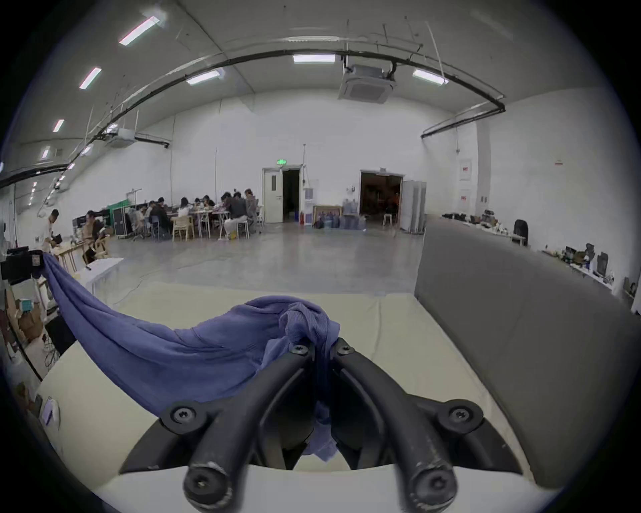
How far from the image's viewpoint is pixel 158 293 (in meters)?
1.00

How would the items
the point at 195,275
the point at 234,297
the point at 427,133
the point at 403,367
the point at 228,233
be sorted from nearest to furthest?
the point at 403,367 < the point at 234,297 < the point at 195,275 < the point at 228,233 < the point at 427,133

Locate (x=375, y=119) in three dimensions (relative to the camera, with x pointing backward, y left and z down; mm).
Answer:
(-5574, -2016, -5025)

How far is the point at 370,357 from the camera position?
66.2 centimetres

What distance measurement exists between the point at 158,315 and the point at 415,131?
8392 mm

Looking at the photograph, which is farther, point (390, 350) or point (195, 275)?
point (195, 275)

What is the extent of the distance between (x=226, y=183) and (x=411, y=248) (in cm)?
668.6

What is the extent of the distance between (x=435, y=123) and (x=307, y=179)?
226.77 inches

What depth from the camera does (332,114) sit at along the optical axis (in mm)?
5566

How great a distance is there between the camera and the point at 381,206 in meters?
7.08

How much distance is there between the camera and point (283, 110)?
18.064 ft

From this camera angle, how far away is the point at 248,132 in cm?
576.0

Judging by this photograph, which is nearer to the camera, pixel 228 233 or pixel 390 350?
pixel 390 350

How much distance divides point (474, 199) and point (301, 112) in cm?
702.8

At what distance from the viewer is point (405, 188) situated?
590.3 centimetres

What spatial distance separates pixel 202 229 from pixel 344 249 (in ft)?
14.15

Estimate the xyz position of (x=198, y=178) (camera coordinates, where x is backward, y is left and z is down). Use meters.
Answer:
(-6.239, 4.908, -3.151)

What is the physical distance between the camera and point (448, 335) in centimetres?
71.8

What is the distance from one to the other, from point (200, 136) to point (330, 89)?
537.6 cm

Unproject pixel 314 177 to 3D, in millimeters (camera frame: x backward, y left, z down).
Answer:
(-6333, 199, -2789)

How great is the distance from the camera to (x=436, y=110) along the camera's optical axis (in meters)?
5.19

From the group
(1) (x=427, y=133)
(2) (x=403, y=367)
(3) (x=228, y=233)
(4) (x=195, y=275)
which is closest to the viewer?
(2) (x=403, y=367)

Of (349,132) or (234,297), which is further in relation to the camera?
(349,132)
